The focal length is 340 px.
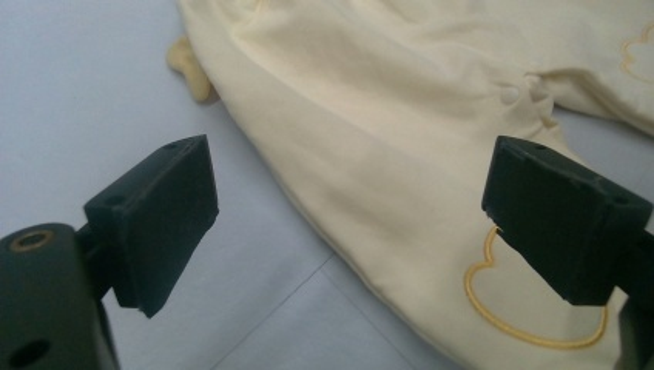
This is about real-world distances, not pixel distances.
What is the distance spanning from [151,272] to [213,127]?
138 mm

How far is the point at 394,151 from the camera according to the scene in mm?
174

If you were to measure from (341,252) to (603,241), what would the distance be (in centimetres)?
10.6

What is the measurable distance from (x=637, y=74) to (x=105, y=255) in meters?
0.303

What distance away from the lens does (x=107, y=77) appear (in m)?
0.207

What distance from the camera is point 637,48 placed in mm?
239

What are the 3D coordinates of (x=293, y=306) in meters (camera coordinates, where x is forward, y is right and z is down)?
(0.152, -0.014, 0.056)

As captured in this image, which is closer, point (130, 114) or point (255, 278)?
point (255, 278)

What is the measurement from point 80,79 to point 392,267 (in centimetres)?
21.6

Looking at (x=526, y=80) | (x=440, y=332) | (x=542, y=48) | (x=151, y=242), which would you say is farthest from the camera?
(x=542, y=48)

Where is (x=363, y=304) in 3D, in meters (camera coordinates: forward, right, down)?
(0.154, 0.017, 0.056)

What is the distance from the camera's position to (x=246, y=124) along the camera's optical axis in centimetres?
18.1

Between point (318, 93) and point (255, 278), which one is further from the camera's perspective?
point (318, 93)

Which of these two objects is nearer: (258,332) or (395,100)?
(258,332)

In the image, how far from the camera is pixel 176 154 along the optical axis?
0.082 metres

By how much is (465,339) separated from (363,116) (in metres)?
0.120

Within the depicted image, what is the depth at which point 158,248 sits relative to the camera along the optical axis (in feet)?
0.238

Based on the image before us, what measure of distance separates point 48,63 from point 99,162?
88 millimetres

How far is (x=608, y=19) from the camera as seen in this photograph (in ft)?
0.838

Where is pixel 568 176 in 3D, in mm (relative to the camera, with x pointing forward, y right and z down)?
(72, 53, -2)

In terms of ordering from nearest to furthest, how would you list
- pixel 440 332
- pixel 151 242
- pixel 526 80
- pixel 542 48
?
pixel 151 242 → pixel 440 332 → pixel 526 80 → pixel 542 48

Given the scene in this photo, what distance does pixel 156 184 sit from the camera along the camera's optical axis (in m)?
0.072

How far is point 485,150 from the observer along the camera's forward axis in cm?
18.2
